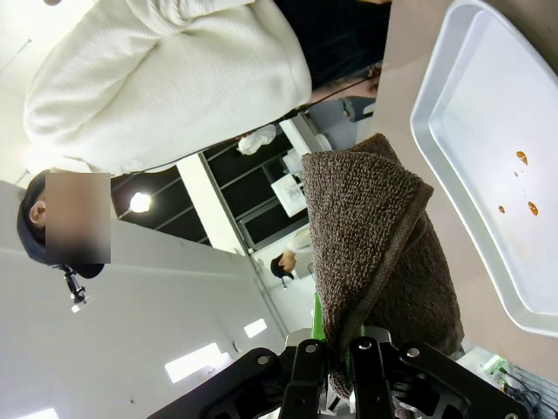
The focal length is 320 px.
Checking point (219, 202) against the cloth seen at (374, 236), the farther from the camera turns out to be point (219, 202).
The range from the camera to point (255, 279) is five hundred eighty-six centimetres.
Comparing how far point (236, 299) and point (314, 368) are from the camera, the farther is point (236, 299).
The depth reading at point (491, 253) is thirty-nine centimetres.
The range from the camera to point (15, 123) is two hundred sixty-five centimetres.
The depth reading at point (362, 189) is twelve centimetres.
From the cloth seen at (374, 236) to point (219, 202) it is five hundred eighty-three centimetres.
